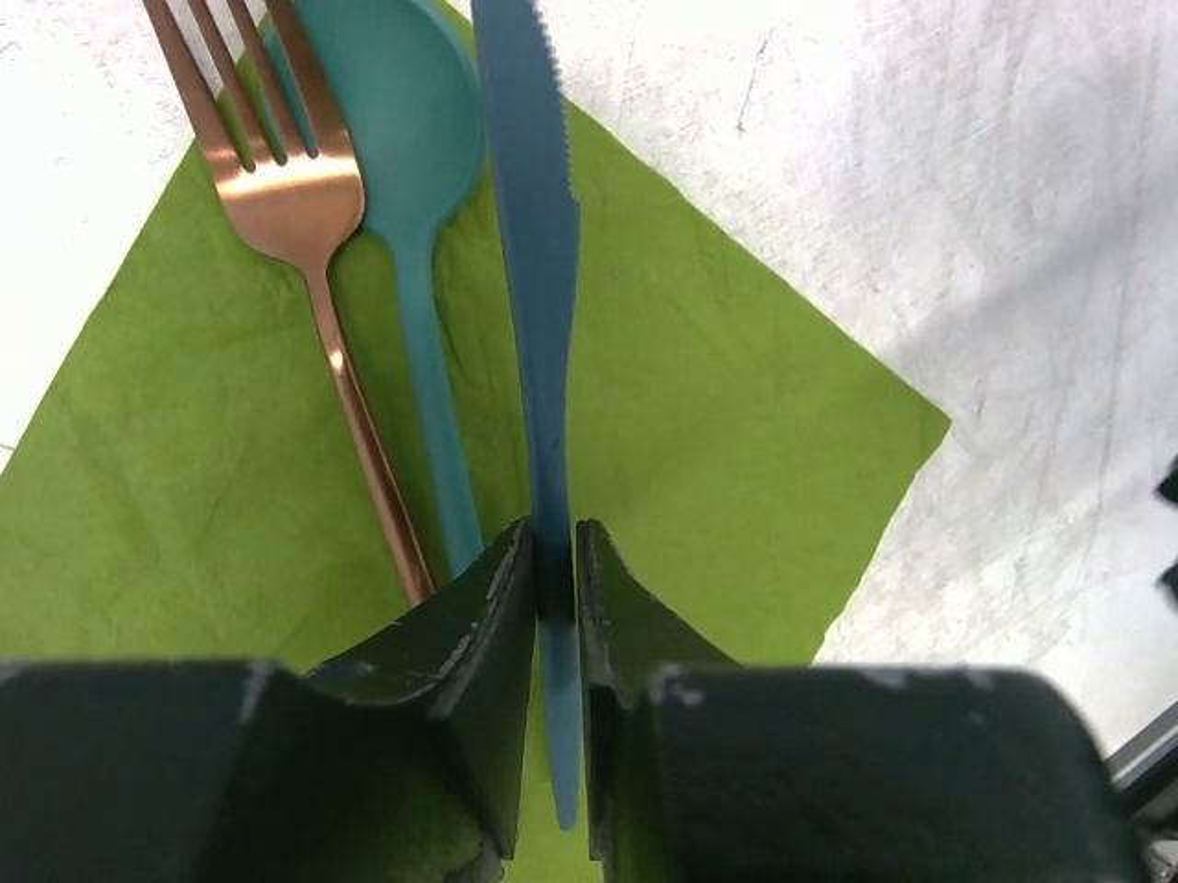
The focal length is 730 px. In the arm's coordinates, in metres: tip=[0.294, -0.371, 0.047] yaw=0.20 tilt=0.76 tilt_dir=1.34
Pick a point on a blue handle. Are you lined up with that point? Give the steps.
Blue handle: at (411, 256)
Going straight down, the gripper lands at: (523, 498)
Error right in the picture ~ -0.024 m
Error up in the picture ~ 0.056 m
Picture right, in the arm's axes = (cos(yaw), sin(yaw)) = (cos(0.20), sin(0.20)) = (0.980, 0.199)
Picture up, in the arm's axes = (-sin(yaw), cos(yaw)) = (-0.199, 0.980)
Move = error right * picture right + error up * picture up = -0.024 * (0.980, 0.199) + 0.056 * (-0.199, 0.980) = (-0.035, 0.050) m
New position = tip + move = (0.294, -0.371) + (-0.035, 0.050) = (0.259, -0.321) m
Distance to move = sqrt((-0.035)**2 + 0.050**2) = 0.061 m
Lined up (within 0.02 m)? 0.061 >= 0.02, so no
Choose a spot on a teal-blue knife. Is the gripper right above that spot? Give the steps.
Teal-blue knife: at (518, 72)
Going straight down, the gripper lands at: (523, 498)
Error right in the picture ~ -0.017 m
Error up in the picture ~ 0.077 m
Picture right, in the arm's axes = (cos(yaw), sin(yaw)) = (cos(0.20), sin(0.20)) = (0.980, 0.199)
Picture up, in the arm's axes = (-sin(yaw), cos(yaw)) = (-0.199, 0.980)
Move = error right * picture right + error up * picture up = -0.017 * (0.980, 0.199) + 0.077 * (-0.199, 0.980) = (-0.032, 0.072) m
New position = tip + move = (0.294, -0.371) + (-0.032, 0.072) = (0.262, -0.299) m
Distance to move = sqrt((-0.032)**2 + 0.072**2) = 0.079 m
Lined up (within 0.02 m)? 0.079 >= 0.02, so no
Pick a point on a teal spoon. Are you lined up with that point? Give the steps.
Teal spoon: at (398, 68)
Going straight down, the gripper lands at: (523, 498)
Error right in the picture ~ -0.027 m
Error up in the picture ~ 0.089 m
Picture right, in the arm's axes = (cos(yaw), sin(yaw)) = (cos(0.20), sin(0.20)) = (0.980, 0.199)
Picture up, in the arm's axes = (-sin(yaw), cos(yaw)) = (-0.199, 0.980)
Move = error right * picture right + error up * picture up = -0.027 * (0.980, 0.199) + 0.089 * (-0.199, 0.980) = (-0.044, 0.082) m
New position = tip + move = (0.294, -0.371) + (-0.044, 0.082) = (0.250, -0.289) m
Distance to move = sqrt((-0.044)**2 + 0.082**2) = 0.093 m
Lined up (within 0.02 m)? 0.093 >= 0.02, so no
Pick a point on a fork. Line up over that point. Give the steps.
Fork: at (291, 192)
Going straight down, the gripper lands at: (523, 498)
Error right in the picture ~ -0.046 m
Error up in the picture ~ 0.068 m
Picture right, in the arm's axes = (cos(yaw), sin(yaw)) = (cos(0.20), sin(0.20)) = (0.980, 0.199)
Picture up, in the arm's axes = (-sin(yaw), cos(yaw)) = (-0.199, 0.980)
Move = error right * picture right + error up * picture up = -0.046 * (0.980, 0.199) + 0.068 * (-0.199, 0.980) = (-0.059, 0.057) m
New position = tip + move = (0.294, -0.371) + (-0.059, 0.057) = (0.235, -0.314) m
Distance to move = sqrt((-0.059)**2 + 0.057**2) = 0.082 m
Lined up to begin with (within 0.02 m)? 0.082 >= 0.02, so no
